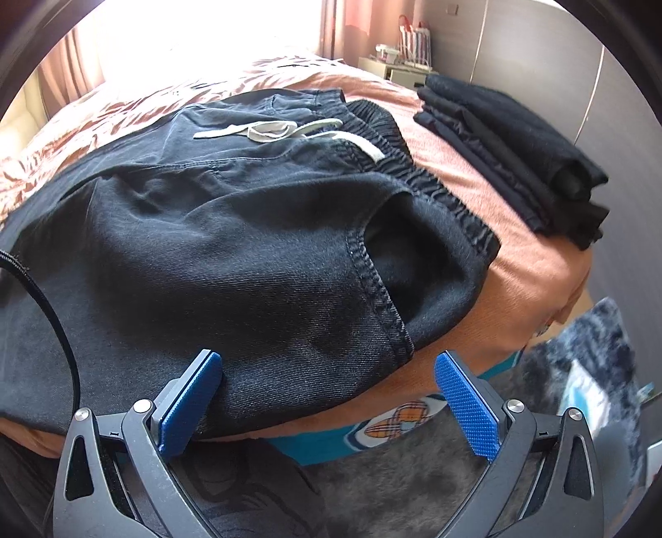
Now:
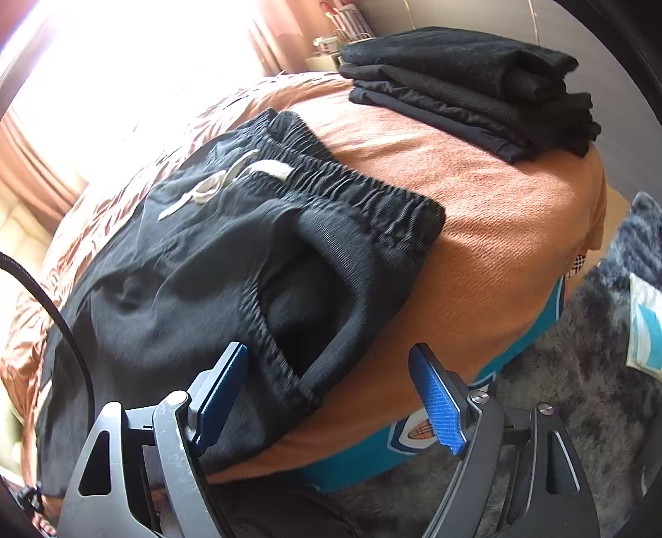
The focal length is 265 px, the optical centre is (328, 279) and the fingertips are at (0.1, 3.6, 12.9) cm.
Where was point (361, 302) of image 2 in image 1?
[471, 284]
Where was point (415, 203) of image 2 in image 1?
[488, 232]
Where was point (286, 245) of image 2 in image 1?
[383, 216]
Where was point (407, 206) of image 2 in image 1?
[484, 231]
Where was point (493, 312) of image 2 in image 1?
[505, 330]
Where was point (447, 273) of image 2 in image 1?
[487, 290]
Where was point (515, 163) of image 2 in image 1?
[536, 233]
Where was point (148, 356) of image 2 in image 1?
[196, 268]
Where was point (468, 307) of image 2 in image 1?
[495, 320]
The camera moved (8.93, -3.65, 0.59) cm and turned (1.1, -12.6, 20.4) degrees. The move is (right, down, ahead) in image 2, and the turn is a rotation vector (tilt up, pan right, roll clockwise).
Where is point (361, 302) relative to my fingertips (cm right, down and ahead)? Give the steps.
Match in image 1: (471, 284)
Lens distortion: too large to triangulate
Depth: about 12.2 cm
Right of the camera = (x - centre x) * depth / focal length = (361 - 328) * 12.2 / 265 = 1.5 cm
Down from the camera = (y - centre y) * depth / focal length = (302 - 279) * 12.2 / 265 = 1.1 cm
From the fingertips = (right, down, depth) - fingertips = (1.5, 1.1, 12.2) - (0.1, 3.6, 12.9) = (1.4, -2.5, -0.7) cm
Would closing now pinch that exact spot? no
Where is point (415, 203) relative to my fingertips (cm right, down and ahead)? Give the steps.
Match in image 1: (488, 232)
Lens distortion: too large to triangulate
Depth: about 14.8 cm
Right of the camera: about 5.2 cm
Down from the camera: about -4.5 cm
From the fingertips = (right, down, depth) - fingertips = (5.2, -4.5, 14.8) - (0.1, 3.6, 12.9) = (5.1, -8.1, 1.9) cm
Would closing now pinch that exact spot? no
